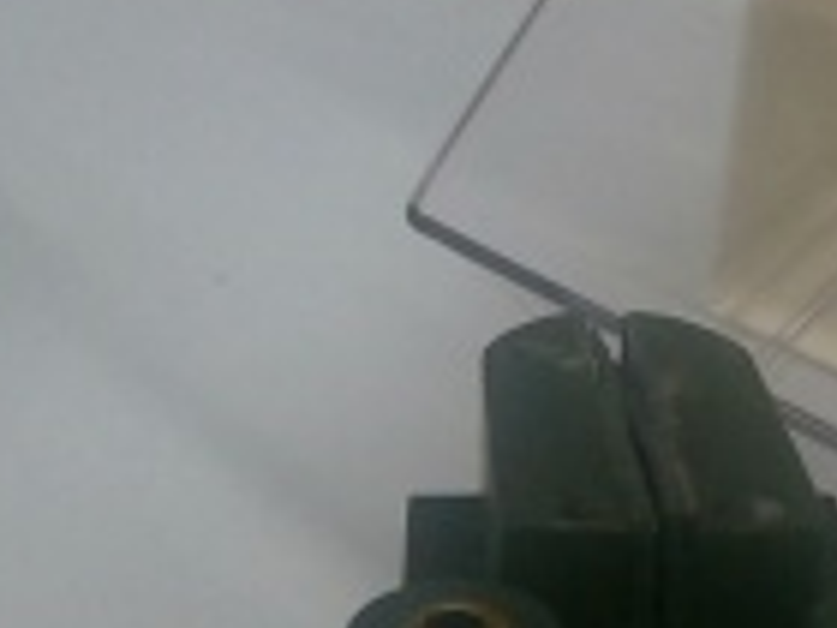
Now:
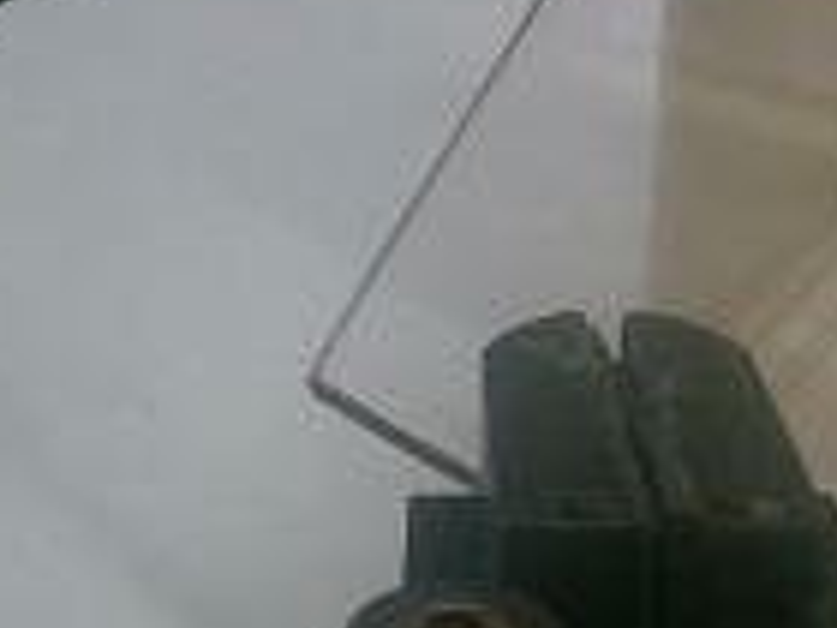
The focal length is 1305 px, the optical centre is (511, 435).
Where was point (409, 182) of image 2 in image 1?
[477, 68]
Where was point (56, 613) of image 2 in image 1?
[128, 471]
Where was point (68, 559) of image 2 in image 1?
[139, 420]
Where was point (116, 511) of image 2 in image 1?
[186, 376]
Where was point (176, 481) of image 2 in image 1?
[245, 348]
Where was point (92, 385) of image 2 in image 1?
[160, 257]
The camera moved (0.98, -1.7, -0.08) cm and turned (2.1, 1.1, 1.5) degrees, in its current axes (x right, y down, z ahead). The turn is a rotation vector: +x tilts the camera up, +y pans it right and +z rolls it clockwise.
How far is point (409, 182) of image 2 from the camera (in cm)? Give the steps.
Same point in image 1: (477, 68)
Lens distortion: small
Without the rotation = (477, 68) rotated by (-2.1, -1.1, -1.5) degrees = (443, 120)
Disparity in y = 120 - 182 = -62 px
Pixels from centre = 120 - 435 = -315 px
Depth = (focal length * move down - pixels from centre * move ahead) / disparity = (1305 * (-1.7) - (-315) * (-0.08)) / (-62) = (-2218.5 - 25.2) / (-62) = -2243.7 / (-62) = 36.2 cm
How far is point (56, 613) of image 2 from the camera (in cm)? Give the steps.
Same point in image 1: (128, 471)
Lens distortion: small
Without the rotation = (128, 471) rotated by (-2.1, -1.1, -1.5) degrees = (102, 530)
Disparity in y = 530 - 613 = -83 px
Pixels from centre = 530 - 435 = 95 px
Depth = (focal length * move down - pixels from centre * move ahead) / disparity = (1305 * (-1.7) - 95 * (-0.08)) / (-83) = (-2218.5 - (-7.6)) / (-83) = -2210.9 / (-83) = 26.6 cm
